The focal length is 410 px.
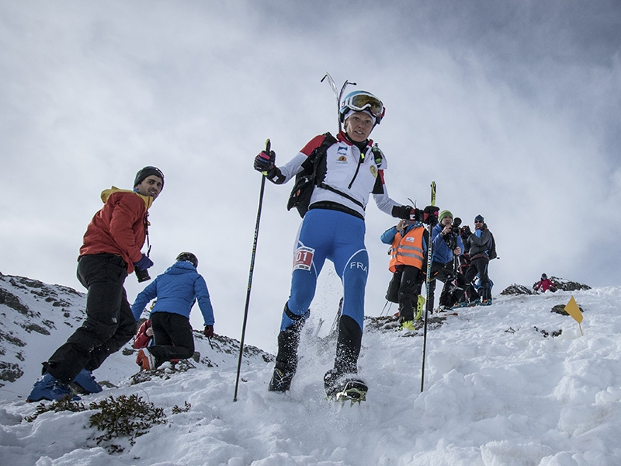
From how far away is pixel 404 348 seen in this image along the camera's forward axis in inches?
219

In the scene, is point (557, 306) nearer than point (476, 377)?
No

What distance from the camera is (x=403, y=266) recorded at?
8.63m

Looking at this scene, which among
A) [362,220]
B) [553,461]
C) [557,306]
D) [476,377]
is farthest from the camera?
[557,306]

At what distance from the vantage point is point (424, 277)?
8787 mm

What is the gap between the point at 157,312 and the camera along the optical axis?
6488 mm

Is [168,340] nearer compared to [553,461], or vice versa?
[553,461]

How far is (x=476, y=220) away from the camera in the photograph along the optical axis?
11072 millimetres

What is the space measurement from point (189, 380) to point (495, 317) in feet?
19.0

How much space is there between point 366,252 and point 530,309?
575cm

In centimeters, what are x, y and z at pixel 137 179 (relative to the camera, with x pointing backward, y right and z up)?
(-514, -214, 66)

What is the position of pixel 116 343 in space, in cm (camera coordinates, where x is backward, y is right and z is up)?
(-481, -223, -128)

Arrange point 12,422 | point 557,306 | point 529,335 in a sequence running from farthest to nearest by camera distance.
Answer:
point 557,306 → point 529,335 → point 12,422

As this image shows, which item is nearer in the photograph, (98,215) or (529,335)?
(98,215)

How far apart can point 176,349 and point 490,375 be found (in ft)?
14.6

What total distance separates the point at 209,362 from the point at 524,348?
7.23 meters

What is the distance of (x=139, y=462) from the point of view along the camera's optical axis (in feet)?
7.86

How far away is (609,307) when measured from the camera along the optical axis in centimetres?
707

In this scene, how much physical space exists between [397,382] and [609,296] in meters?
7.03

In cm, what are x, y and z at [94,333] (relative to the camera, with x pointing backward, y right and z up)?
(-414, -214, -100)

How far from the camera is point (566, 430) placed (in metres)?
2.63

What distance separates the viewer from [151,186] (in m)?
5.09

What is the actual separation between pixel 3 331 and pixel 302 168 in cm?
800
